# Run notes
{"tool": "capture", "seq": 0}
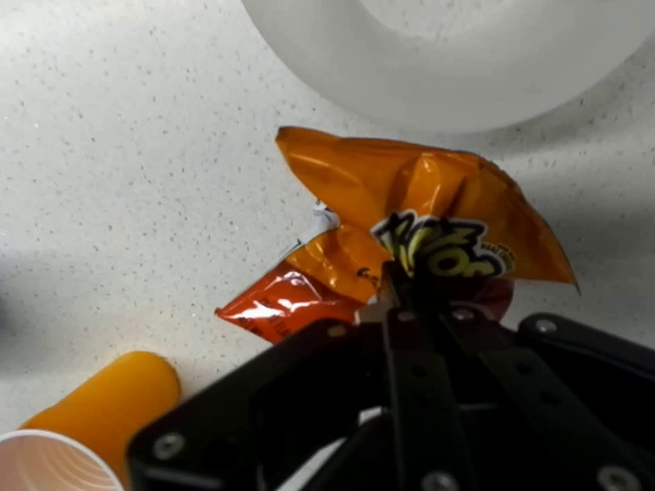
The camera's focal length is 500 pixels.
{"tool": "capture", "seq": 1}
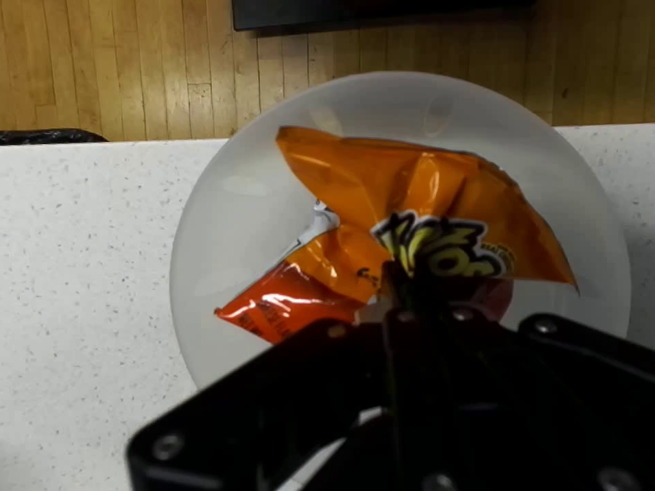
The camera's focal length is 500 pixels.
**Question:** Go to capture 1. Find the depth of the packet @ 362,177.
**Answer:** Its depth is about 15.9 cm.

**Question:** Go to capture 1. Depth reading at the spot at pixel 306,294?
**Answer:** The spot at pixel 306,294 sits about 17.9 cm away.

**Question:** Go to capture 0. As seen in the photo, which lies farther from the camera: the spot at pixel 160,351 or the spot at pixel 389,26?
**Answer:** The spot at pixel 160,351 is further away.

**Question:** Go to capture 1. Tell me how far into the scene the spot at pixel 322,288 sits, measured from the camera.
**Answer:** Looks like 17.8 cm.

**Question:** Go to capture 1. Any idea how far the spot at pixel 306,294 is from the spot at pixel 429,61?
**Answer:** roughly 103.6 cm

